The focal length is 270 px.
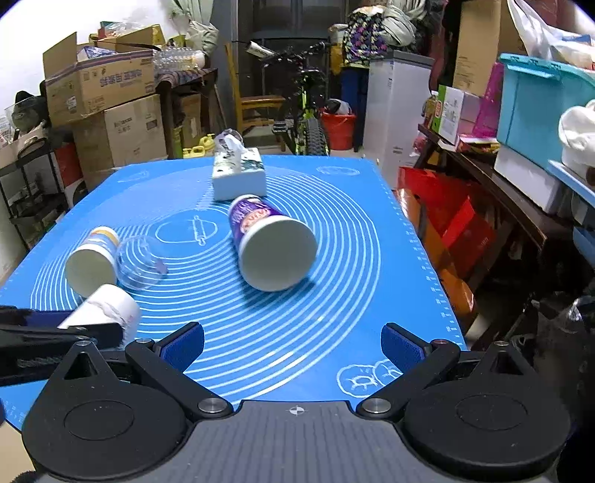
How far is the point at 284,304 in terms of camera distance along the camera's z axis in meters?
0.279

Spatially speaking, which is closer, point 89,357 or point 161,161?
point 89,357

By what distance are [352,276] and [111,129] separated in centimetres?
108.2

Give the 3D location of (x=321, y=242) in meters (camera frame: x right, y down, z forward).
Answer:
(0.034, -0.026, 0.364)

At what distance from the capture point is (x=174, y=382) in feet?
0.212

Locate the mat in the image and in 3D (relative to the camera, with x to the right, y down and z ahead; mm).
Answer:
(298, 334), at (2, 66, 250)

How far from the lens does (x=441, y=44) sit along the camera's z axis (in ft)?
2.583

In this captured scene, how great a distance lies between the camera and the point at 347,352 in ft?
0.771

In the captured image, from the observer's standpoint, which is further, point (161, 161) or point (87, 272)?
point (161, 161)

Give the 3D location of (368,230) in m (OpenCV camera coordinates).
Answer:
(0.103, -0.046, 0.386)

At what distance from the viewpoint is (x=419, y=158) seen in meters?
1.134

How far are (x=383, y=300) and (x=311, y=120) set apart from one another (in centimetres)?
77.1

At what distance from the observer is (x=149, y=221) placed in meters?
0.408

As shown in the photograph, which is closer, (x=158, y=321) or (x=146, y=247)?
(x=158, y=321)

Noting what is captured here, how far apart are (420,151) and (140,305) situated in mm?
1331

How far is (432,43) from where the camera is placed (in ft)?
4.464

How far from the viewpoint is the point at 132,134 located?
95.4 centimetres

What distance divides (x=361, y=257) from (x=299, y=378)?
0.178 metres
